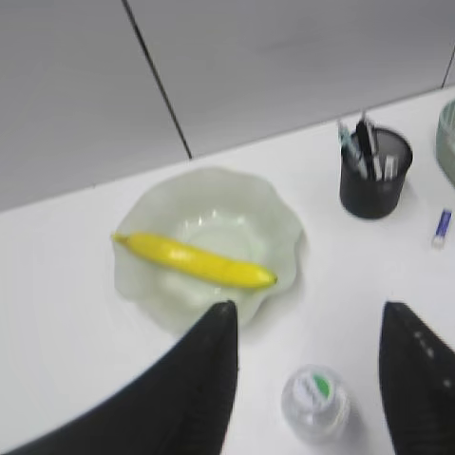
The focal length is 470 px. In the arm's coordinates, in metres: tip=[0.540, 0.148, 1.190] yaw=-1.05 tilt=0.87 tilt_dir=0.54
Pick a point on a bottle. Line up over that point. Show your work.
Bottle: at (314, 395)
Spot straight below the gripper: (309, 425)
Offset right in the picture ~ 0.004 m
Offset up in the picture ~ 0.016 m
Picture right, in the arm's axes = (cos(yaw), sin(yaw)) = (cos(-1.05), sin(-1.05)) = (0.498, -0.867)
Picture up, in the arm's axes = (-sin(yaw), cos(yaw)) = (0.867, 0.498)
Move = offset right * picture right + offset up * picture up = 0.004 * (0.498, -0.867) + 0.016 * (0.867, 0.498) = (0.016, 0.004) m
New position = tip + move = (0.540, 0.148) + (0.016, 0.004) = (0.556, 0.152) m
Length of the move = sqrt(0.016**2 + 0.004**2) = 0.016 m
Already lined up (within 0.02 m)? 0.016 < 0.02, so yes
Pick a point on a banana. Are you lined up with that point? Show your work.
Banana: at (197, 262)
Spot straight below the gripper: (309, 425)
Offset right in the picture ~ -0.129 m
Offset up in the picture ~ 0.177 m
Picture right, in the arm's axes = (cos(yaw), sin(yaw)) = (cos(-1.05), sin(-1.05)) = (0.498, -0.867)
Picture up, in the arm's axes = (-sin(yaw), cos(yaw)) = (0.867, 0.498)
Move = offset right * picture right + offset up * picture up = -0.129 * (0.498, -0.867) + 0.177 * (0.867, 0.498) = (0.089, 0.200) m
New position = tip + move = (0.540, 0.148) + (0.089, 0.200) = (0.629, 0.348) m
Length of the move = sqrt(0.089**2 + 0.200**2) = 0.219 m
Lined up (within 0.02 m)? 0.219 >= 0.02, so no
